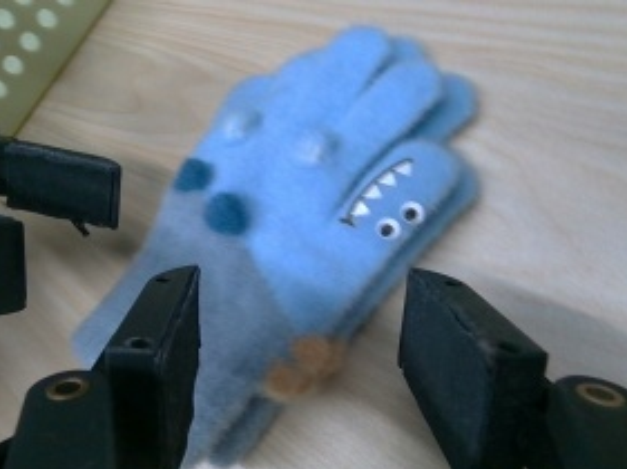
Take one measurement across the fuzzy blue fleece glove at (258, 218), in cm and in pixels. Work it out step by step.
True size ≈ 7.3 cm
Endpoints: (187, 160), (372, 311)
Size in the image = √((372 − 187)² + (311 − 160)²) = 239 px
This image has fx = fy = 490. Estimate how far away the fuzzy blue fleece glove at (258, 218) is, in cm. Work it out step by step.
Distance from the camera = focal length × true size ÷ size in the image = 490 × 7.3 ÷ 239 = 15.0 cm
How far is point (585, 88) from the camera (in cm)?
12.7
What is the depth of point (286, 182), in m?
0.143
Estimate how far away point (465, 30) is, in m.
0.151
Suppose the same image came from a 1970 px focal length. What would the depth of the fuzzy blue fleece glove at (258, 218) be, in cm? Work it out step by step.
Distance from the camera = focal length × true size ÷ size in the image = 1970 × 7.3 ÷ 239 = 60.2 cm
